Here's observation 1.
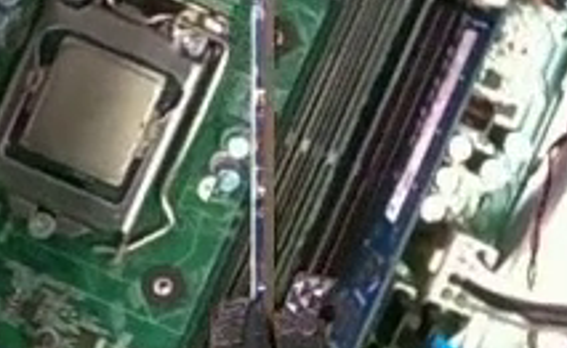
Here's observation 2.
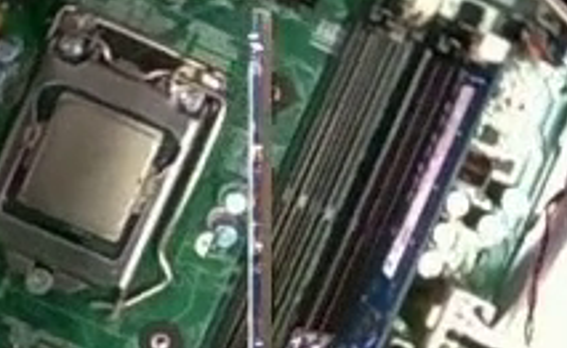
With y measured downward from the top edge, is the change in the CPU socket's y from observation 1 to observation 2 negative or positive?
positive
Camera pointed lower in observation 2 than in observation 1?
no
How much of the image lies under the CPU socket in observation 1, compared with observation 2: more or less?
more
